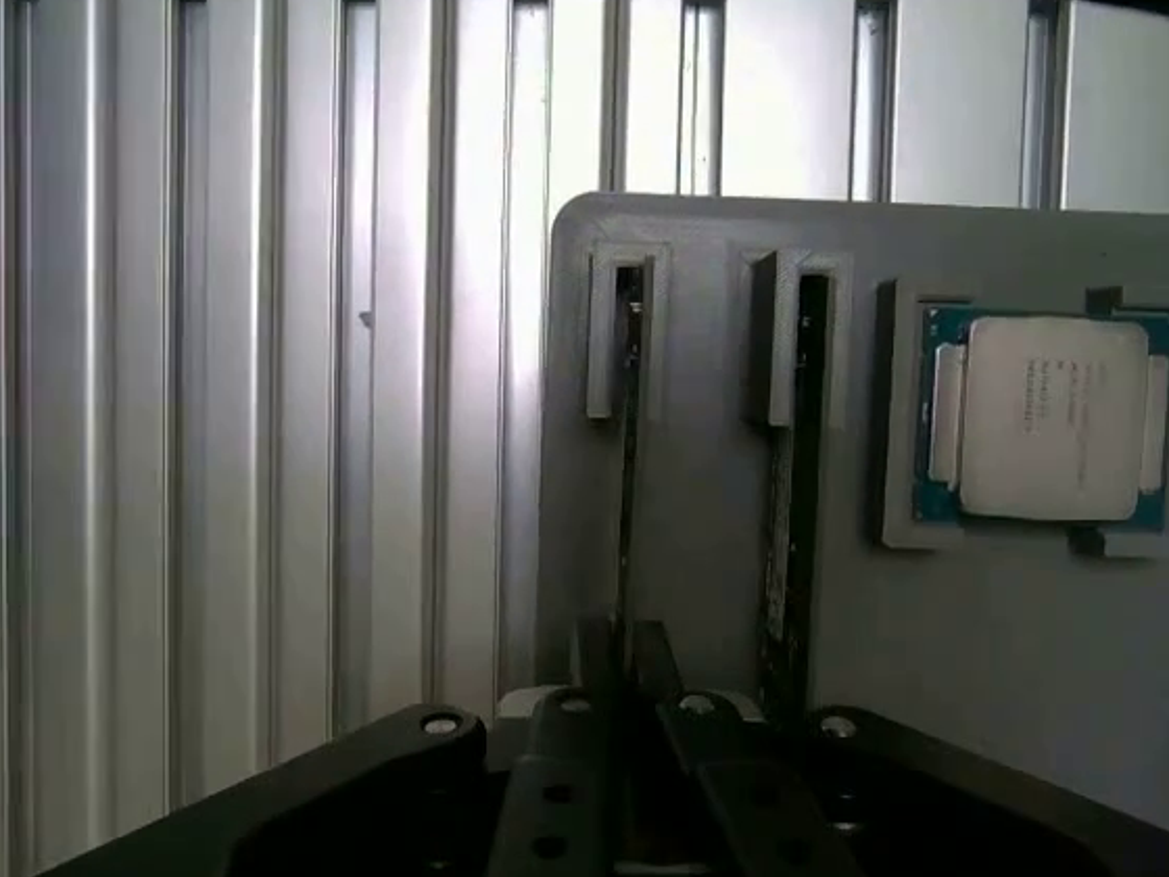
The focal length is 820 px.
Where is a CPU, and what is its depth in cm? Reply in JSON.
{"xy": [1044, 416], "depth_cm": 16.8}
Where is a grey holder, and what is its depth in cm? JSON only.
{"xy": [700, 531], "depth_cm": 18.5}
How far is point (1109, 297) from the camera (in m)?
0.174
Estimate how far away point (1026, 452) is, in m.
0.168
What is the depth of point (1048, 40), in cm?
19.0
